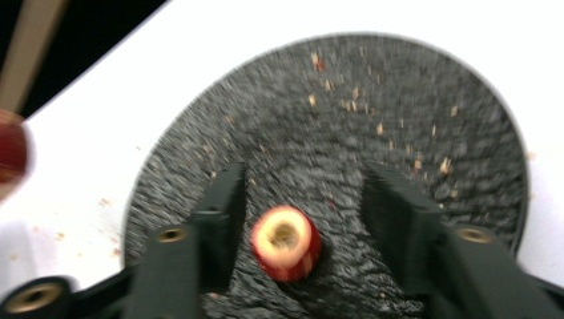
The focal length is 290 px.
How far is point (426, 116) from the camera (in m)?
0.145
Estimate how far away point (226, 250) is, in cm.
7.0
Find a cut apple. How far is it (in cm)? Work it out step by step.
Pixel: (285, 234)
Endpoints: (260, 219), (310, 269)
Span in pixels = √((310 − 260)² + (269 − 219)²) = 71 px
Actual span ≈ 3.1 cm
Depth = focal length × actual span ÷ span in pixels = 290 × 3.1 ÷ 71 = 12.7 cm
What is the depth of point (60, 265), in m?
0.214
